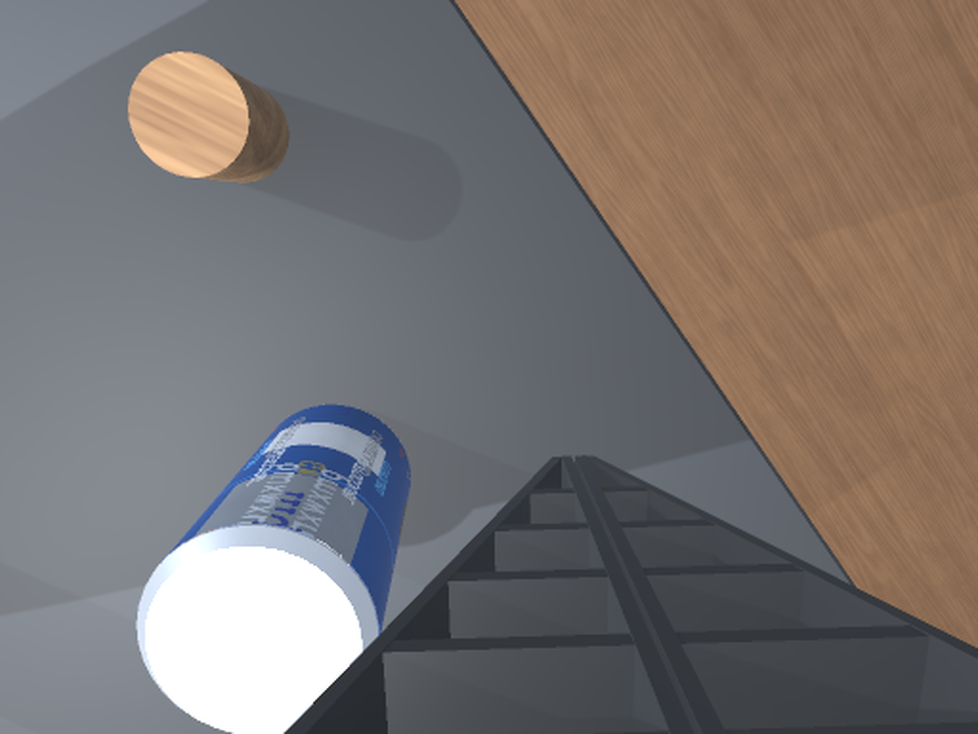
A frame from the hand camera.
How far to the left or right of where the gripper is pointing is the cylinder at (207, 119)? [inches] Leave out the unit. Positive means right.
-4.1
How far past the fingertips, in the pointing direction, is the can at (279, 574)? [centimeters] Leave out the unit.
4.1
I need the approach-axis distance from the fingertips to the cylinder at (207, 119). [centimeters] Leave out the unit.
11.2
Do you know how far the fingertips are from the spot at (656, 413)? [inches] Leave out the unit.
7.1
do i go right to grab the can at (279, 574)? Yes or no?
No
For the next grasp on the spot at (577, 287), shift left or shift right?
right
